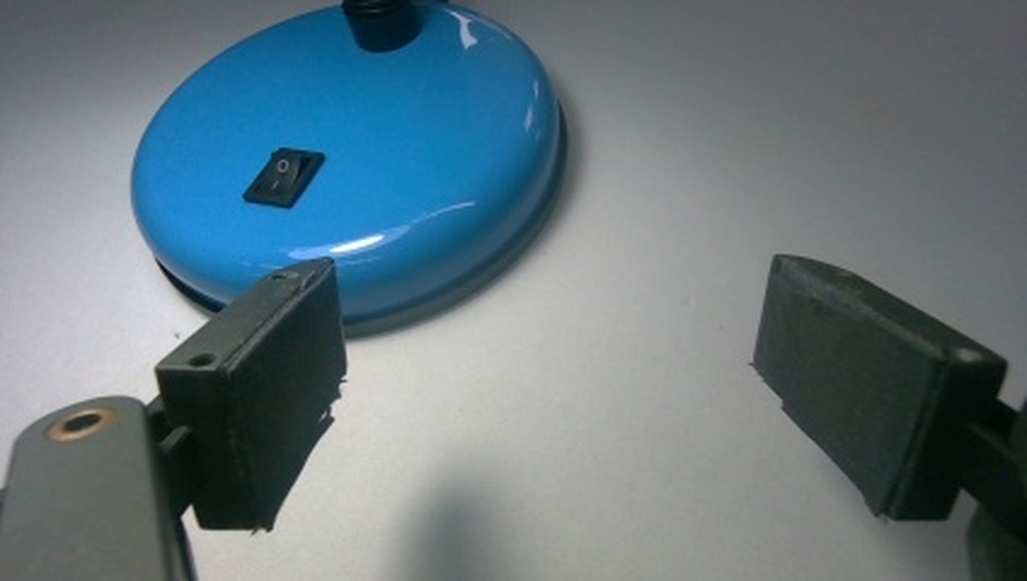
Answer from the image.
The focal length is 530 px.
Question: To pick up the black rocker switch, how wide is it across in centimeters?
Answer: approx. 1.9 centimeters

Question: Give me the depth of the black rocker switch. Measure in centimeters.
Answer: approx. 14.8 centimeters

